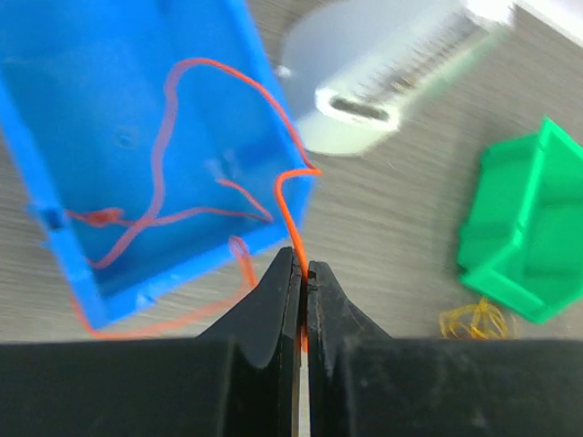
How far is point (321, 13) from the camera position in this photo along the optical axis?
0.377 metres

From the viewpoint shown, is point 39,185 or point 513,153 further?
point 513,153

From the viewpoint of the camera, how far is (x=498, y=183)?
1.593ft

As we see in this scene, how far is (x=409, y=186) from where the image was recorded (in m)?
0.476

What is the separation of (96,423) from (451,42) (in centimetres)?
30.4

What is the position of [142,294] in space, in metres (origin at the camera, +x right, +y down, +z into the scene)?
(-0.092, 0.047, 0.301)

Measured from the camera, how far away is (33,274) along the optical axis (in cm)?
32.6

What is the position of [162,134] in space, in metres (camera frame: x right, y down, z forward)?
(-0.098, -0.064, 0.368)

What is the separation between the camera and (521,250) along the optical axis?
538 millimetres

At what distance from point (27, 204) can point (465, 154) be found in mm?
419

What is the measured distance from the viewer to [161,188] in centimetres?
36.5

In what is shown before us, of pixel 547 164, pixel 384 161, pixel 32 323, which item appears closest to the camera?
pixel 32 323

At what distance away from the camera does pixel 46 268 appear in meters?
0.330

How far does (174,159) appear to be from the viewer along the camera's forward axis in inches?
14.61

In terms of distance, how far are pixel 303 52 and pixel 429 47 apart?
127 millimetres

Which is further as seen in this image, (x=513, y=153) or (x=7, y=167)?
(x=513, y=153)

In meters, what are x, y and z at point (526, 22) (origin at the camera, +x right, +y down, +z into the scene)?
(0.300, -0.251, 0.585)

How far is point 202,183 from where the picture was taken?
379 mm

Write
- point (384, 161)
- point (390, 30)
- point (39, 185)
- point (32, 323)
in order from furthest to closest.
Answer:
point (384, 161), point (32, 323), point (390, 30), point (39, 185)

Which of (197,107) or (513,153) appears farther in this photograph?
(513,153)

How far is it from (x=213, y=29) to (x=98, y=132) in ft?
0.371

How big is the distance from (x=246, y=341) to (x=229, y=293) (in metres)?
0.310

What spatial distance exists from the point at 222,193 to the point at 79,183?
10.3cm
